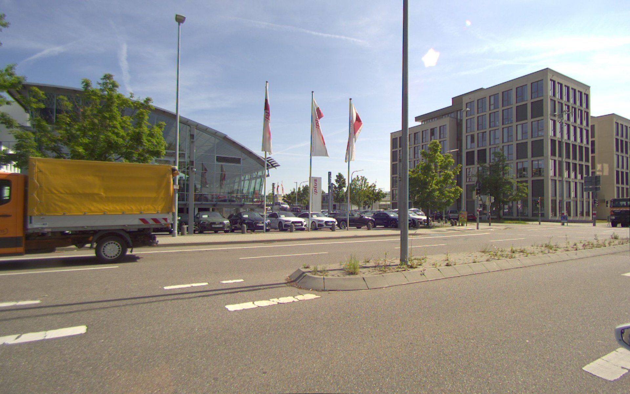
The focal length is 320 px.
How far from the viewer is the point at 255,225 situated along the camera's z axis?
20.8m

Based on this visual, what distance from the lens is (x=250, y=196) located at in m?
36.5

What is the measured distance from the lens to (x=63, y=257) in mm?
9163

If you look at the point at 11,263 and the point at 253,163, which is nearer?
the point at 11,263

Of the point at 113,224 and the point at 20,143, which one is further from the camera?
the point at 20,143

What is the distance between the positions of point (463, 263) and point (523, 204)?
6530 centimetres

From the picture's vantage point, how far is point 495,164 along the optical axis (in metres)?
55.2

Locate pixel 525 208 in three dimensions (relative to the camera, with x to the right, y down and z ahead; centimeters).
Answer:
(3918, 160, 6072)

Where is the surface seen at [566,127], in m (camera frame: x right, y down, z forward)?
(48.18, -13.33, 62.43)

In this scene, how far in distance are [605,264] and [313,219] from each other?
56.4ft

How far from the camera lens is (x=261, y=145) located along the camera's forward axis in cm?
1926

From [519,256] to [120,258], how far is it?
10.5m

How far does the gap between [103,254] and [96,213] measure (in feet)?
6.88

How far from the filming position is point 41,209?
7.64 metres

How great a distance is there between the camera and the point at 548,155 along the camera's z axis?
5849 centimetres

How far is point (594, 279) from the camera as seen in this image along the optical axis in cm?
644

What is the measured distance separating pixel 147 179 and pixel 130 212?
929 mm

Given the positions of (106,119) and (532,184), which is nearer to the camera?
(106,119)

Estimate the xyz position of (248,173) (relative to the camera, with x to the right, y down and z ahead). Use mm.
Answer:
(-9096, -3335, 42959)

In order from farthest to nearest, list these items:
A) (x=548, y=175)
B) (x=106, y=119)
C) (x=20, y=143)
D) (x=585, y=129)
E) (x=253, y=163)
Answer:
(x=585, y=129), (x=548, y=175), (x=253, y=163), (x=106, y=119), (x=20, y=143)

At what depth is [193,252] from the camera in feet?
33.8

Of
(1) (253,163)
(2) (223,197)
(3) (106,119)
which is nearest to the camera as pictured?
(3) (106,119)

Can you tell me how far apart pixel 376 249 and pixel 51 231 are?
29.3 feet
